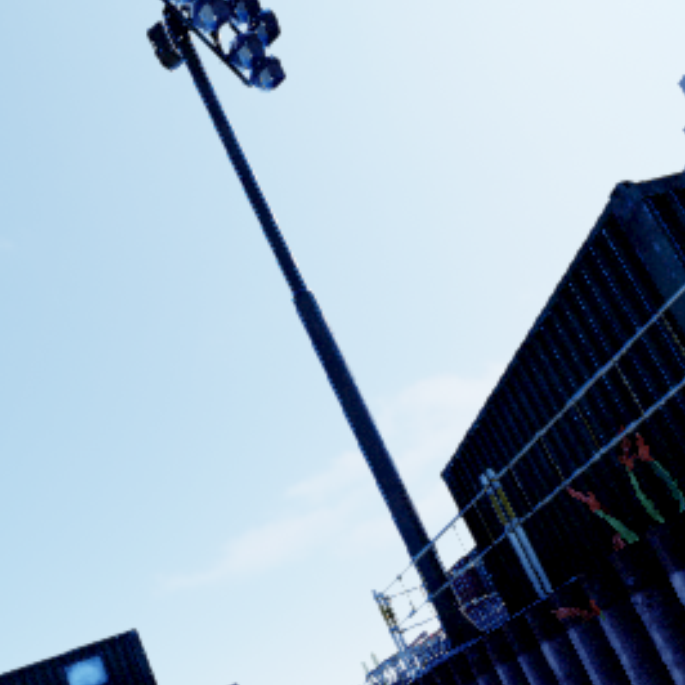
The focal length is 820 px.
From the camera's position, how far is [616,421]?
24.7ft

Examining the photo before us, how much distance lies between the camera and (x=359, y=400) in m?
11.7

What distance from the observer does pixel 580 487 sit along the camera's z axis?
8.45 metres

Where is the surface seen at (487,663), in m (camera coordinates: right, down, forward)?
(1.56, 3.44, 8.21)

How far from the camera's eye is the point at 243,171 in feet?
44.6

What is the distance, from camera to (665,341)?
6698 millimetres

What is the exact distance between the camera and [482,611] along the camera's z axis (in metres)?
30.6

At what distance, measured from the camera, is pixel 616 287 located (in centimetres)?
711

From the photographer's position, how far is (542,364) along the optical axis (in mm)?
8618

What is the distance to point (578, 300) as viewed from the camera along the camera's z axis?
7756 millimetres
